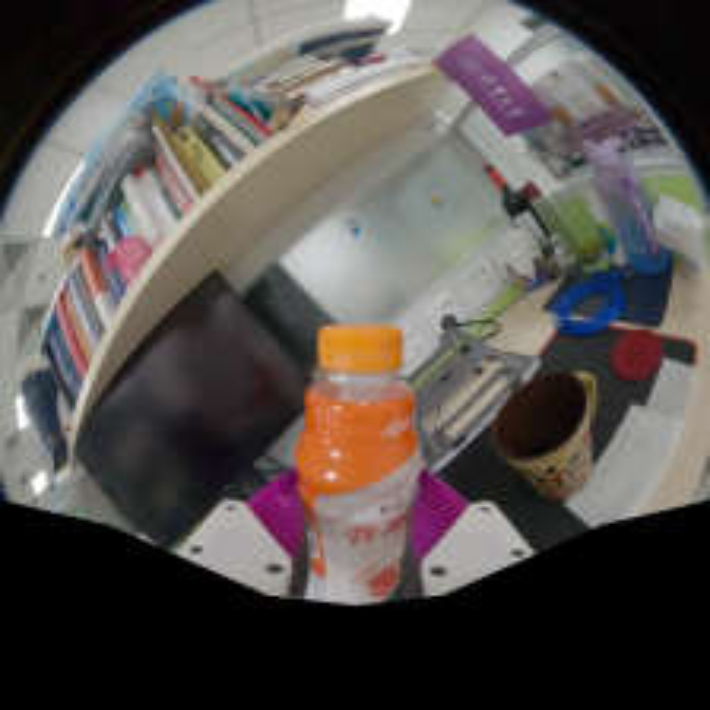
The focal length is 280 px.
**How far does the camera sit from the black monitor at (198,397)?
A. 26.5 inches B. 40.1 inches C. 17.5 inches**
C

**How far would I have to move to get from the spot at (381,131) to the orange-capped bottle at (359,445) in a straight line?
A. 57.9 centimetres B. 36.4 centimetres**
A

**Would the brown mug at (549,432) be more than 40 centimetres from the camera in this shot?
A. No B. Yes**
A

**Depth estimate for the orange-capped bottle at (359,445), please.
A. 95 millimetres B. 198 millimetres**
A

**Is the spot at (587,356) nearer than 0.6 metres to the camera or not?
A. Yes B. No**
A

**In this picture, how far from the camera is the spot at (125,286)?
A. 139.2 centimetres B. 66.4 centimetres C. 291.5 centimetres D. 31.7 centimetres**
D

